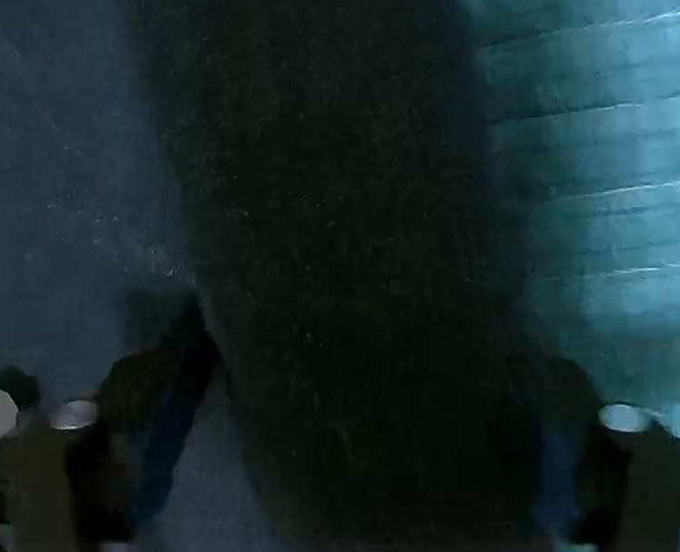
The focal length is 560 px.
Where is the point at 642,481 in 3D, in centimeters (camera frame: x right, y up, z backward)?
(4.2, -3.1, -6.8)

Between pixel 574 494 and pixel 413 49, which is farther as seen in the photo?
pixel 413 49

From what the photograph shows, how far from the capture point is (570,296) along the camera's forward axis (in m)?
0.114

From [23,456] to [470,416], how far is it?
83mm

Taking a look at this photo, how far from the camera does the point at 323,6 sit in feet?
0.358

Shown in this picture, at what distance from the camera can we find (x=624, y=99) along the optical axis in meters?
0.097

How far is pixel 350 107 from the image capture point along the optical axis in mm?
111

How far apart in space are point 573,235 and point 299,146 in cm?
6.0

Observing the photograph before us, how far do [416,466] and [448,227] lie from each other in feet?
0.171

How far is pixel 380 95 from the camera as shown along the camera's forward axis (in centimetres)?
11.0

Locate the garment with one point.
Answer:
(197, 49)

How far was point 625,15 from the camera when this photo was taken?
9.1 centimetres

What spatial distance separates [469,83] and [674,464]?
0.081 metres

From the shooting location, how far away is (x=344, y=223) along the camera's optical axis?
0.114 metres

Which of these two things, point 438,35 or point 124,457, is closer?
point 124,457

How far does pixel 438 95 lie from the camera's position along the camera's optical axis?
0.109 meters

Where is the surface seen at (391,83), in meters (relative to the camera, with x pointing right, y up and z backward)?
(0.011, 0.039, -0.109)
